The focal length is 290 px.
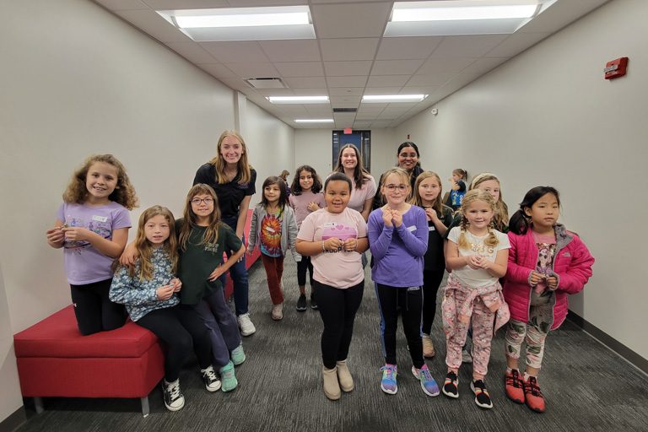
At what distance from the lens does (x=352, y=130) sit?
38.1 ft

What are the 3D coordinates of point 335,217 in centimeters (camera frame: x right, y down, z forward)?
(7, 1, 174)

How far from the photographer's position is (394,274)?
5.72ft

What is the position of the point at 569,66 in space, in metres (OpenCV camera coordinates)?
(2.34, -1.43, 2.81)

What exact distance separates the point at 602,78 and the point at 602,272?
1.62 metres

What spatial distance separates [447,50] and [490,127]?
4.77ft

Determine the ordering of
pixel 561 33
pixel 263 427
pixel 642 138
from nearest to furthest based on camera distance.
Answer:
pixel 263 427 → pixel 642 138 → pixel 561 33

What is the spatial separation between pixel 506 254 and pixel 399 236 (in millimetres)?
625

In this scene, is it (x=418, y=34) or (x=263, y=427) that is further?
(x=418, y=34)

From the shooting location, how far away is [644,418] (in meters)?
1.71

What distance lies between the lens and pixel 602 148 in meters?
2.44

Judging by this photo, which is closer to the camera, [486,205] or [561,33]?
[486,205]

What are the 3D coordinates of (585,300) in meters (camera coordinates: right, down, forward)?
(2.32, 0.75, 2.61)

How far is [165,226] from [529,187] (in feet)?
12.2

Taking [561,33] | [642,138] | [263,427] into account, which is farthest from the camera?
[561,33]

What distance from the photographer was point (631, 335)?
7.25 ft

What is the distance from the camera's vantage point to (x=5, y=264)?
1.66 m

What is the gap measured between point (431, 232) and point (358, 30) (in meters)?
2.18

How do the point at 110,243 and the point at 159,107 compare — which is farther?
the point at 159,107

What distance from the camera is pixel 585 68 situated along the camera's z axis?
2617 mm

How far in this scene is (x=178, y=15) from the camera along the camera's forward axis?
2.74m

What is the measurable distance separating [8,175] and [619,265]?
421 centimetres

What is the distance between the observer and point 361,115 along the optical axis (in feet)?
27.1
